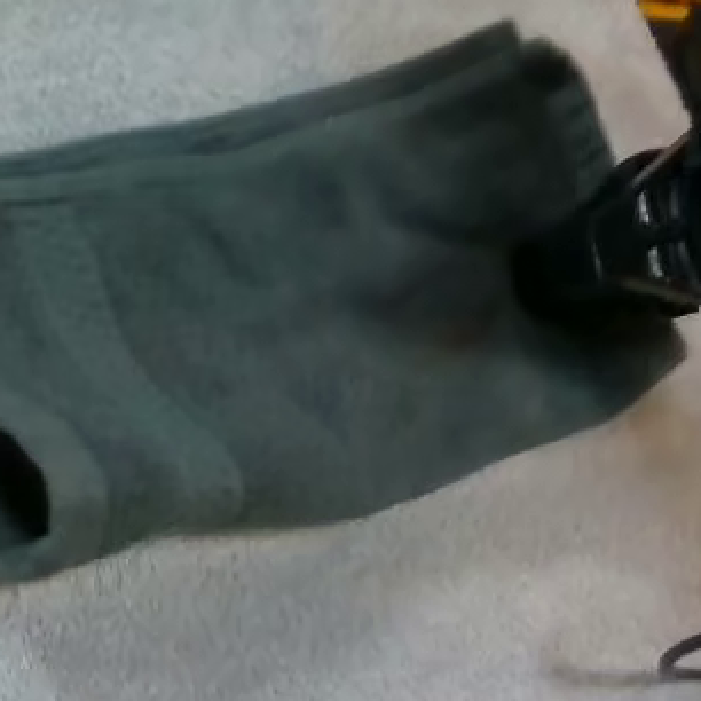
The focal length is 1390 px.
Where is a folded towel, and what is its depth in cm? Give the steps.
Location: (269, 374)
Edge pixels: (212, 117), (298, 528)
Span in the image = √((298 − 212)² + (528 − 117)²) = 420 px
Actual span ≈ 15.0 cm
Depth = focal length × actual span / span in the image = 1390 × 15.0 / 420 = 49.6 cm
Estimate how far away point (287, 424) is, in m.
0.468
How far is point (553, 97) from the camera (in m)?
0.566
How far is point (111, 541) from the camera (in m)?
0.415
